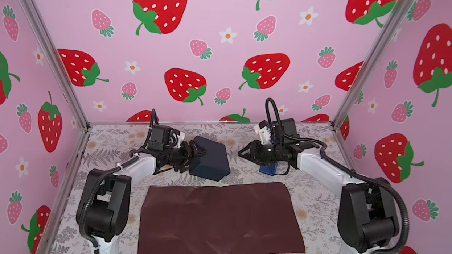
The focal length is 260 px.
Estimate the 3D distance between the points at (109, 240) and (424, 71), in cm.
99.4
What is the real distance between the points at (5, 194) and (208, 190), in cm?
64.9
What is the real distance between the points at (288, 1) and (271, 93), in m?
0.370
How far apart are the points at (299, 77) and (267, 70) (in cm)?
14.9
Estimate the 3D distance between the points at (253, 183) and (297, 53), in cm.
53.1
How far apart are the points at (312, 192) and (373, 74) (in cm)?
51.9
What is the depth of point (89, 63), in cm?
103.7
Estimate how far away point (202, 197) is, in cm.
100.6
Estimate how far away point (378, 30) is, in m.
0.944
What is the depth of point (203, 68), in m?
1.063
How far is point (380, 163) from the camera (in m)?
0.987
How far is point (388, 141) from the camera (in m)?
0.935
